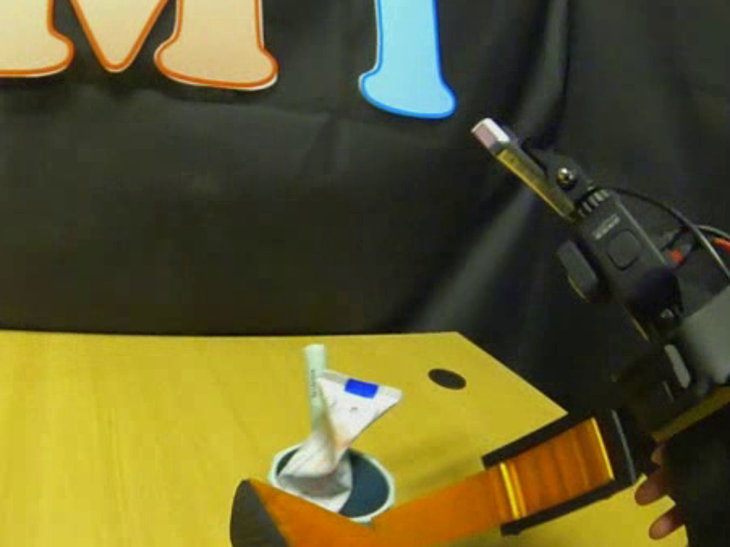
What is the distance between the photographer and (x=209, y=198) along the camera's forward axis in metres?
0.573

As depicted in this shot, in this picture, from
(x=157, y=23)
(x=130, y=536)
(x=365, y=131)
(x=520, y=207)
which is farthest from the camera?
(x=520, y=207)

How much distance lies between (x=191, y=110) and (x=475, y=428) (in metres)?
0.534

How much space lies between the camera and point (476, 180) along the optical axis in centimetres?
81.4

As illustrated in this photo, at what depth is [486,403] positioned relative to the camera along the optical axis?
69.1 centimetres

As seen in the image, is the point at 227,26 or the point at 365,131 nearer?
the point at 227,26

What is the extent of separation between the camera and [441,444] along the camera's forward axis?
0.558 metres

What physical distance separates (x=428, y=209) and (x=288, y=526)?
0.688m

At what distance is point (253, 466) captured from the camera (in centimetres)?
42.3

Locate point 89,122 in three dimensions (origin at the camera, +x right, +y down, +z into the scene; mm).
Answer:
(-272, -185, 460)

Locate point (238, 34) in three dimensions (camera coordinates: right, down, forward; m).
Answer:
(-0.114, -0.303, 0.519)

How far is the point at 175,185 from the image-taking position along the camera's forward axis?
544 mm

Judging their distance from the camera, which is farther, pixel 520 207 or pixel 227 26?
pixel 520 207

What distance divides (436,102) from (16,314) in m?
0.647

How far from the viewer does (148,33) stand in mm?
463

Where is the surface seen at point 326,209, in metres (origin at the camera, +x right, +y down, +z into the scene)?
(-0.049, -0.092, 0.671)

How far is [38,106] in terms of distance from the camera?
16.54 inches

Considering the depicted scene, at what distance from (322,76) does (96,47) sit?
271 millimetres

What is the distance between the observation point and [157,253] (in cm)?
56.7

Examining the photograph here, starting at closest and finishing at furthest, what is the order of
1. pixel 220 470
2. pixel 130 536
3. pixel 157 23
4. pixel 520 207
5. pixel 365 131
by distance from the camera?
1. pixel 130 536
2. pixel 220 470
3. pixel 157 23
4. pixel 365 131
5. pixel 520 207

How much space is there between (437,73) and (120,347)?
23.56 inches

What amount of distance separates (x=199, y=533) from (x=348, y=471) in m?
0.123

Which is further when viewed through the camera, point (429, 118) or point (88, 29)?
point (429, 118)
